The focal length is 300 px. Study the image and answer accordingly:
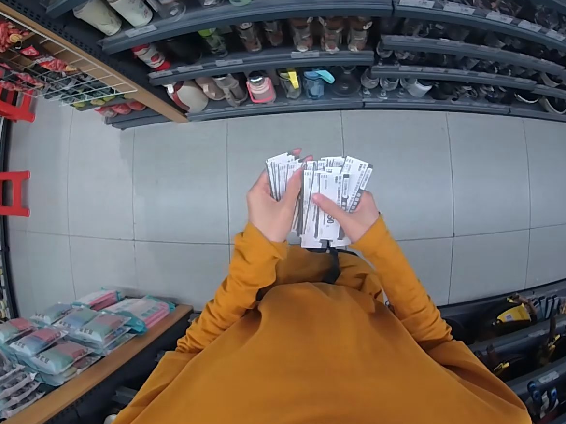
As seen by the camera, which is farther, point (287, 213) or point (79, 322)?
point (79, 322)

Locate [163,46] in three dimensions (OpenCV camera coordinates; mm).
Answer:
(-418, -588, 872)

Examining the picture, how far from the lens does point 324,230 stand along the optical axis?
42.7 centimetres

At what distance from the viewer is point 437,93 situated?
3.929ft

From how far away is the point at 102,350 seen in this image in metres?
0.852

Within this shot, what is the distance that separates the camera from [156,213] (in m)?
1.599

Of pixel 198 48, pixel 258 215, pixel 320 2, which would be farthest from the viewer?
pixel 198 48

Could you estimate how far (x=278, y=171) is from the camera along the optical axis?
1.286 feet

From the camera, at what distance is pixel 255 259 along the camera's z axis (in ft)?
1.250

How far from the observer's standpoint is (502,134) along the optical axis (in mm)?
1348

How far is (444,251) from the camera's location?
143.6 centimetres

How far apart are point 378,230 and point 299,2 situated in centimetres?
62.9

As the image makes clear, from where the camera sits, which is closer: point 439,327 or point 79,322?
point 439,327

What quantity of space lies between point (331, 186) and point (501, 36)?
0.939 m

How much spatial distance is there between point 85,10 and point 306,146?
122.1 centimetres

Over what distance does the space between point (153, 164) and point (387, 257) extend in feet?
4.861

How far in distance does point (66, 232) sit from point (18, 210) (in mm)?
585

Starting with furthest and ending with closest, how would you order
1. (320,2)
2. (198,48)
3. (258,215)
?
(198,48), (320,2), (258,215)

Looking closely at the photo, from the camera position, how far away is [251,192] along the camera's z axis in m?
0.387

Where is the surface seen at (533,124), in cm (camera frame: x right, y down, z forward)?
(159.9, -50.9, 130.3)

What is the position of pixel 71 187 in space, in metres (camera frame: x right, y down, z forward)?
(-1.450, -0.146, 1.656)

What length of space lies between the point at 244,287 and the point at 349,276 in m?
0.261

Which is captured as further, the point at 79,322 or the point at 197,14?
the point at 79,322
